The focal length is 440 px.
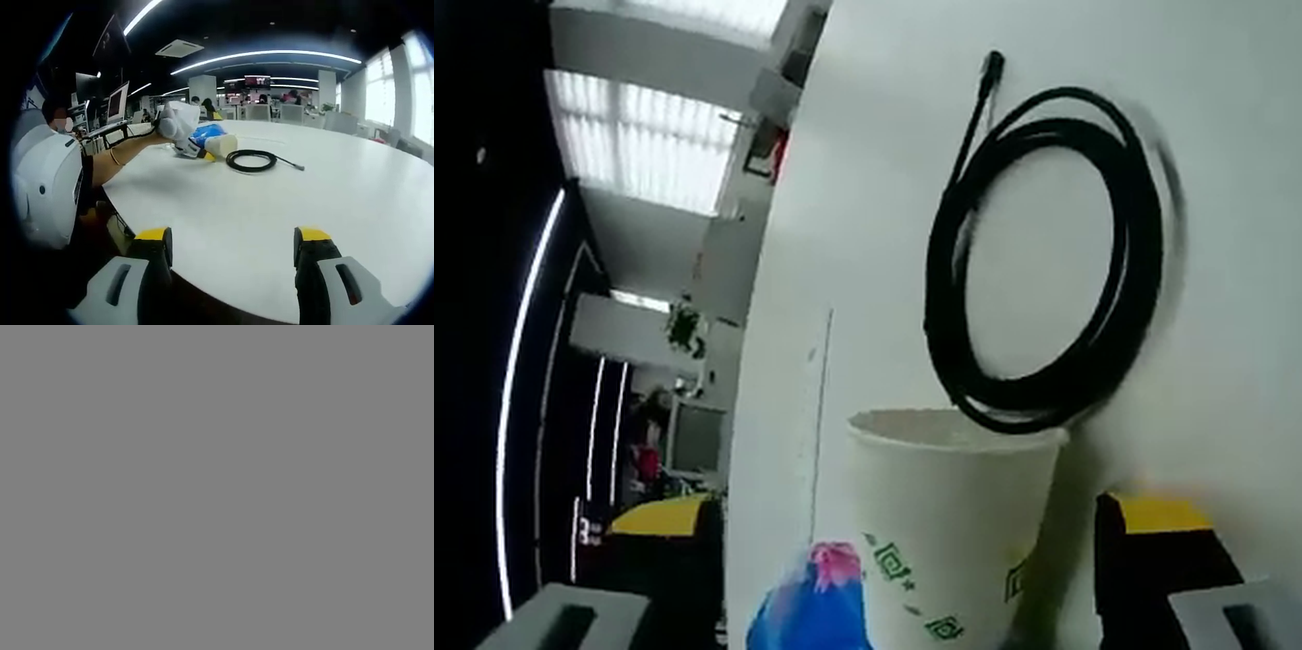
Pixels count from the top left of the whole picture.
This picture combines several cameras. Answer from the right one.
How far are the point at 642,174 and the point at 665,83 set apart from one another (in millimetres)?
1565

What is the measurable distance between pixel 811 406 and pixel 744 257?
1960 mm

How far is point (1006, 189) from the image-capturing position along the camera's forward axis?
0.196 m

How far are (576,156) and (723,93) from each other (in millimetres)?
2193

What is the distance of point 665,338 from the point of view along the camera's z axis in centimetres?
552.9

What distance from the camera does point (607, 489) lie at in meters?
4.833

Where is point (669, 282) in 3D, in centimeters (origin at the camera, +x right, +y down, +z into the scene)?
(-314.1, -62.0, 639.8)

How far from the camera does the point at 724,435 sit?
2396 mm

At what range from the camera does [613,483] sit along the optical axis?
4909 mm

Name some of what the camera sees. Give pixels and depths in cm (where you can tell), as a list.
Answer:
- coiled black cable [1049, 260]
- white paper cup [948, 570]: 10.7 cm

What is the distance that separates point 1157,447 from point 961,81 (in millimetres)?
255

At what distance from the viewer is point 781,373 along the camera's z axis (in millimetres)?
556

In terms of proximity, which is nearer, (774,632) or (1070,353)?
(1070,353)

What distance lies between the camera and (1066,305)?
150 millimetres

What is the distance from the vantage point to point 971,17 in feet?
0.867

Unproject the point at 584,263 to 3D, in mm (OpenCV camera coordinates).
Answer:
(-4008, -773, 5189)

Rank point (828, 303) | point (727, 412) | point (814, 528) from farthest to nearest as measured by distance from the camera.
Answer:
point (727, 412) → point (828, 303) → point (814, 528)

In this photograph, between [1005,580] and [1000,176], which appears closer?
[1005,580]
